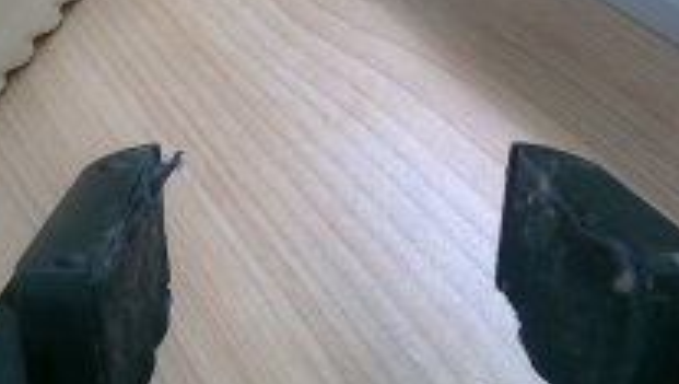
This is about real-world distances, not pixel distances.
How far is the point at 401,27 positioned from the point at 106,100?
9.4 centimetres

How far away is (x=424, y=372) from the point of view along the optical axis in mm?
164

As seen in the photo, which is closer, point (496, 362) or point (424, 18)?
point (496, 362)

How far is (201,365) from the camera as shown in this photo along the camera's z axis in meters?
0.173

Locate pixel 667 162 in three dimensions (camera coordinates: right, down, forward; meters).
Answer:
(0.079, -0.007, 0.179)

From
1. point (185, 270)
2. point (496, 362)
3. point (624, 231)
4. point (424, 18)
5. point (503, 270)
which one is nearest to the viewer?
point (624, 231)

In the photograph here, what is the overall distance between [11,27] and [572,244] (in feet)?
0.650

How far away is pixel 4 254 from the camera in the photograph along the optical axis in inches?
7.78

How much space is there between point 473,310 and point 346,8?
0.336 ft

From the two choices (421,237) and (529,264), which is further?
(421,237)

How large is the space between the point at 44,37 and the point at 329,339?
0.149 metres

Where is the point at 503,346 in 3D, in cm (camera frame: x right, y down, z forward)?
(3.6, 3.4, 16.4)

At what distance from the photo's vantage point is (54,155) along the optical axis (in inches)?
8.33

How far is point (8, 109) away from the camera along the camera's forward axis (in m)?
0.224

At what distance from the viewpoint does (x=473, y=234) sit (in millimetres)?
178

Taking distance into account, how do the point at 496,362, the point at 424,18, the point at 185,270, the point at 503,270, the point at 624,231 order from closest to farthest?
1. the point at 624,231
2. the point at 503,270
3. the point at 496,362
4. the point at 185,270
5. the point at 424,18

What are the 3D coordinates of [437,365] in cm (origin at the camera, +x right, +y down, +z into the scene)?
(2.2, 3.9, 16.5)

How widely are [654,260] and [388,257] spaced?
0.349 feet

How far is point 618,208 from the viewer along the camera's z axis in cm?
8.5

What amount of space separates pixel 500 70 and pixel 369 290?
72mm

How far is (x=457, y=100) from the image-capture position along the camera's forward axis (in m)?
0.197

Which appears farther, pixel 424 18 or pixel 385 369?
pixel 424 18

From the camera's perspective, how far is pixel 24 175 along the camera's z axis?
0.210 meters
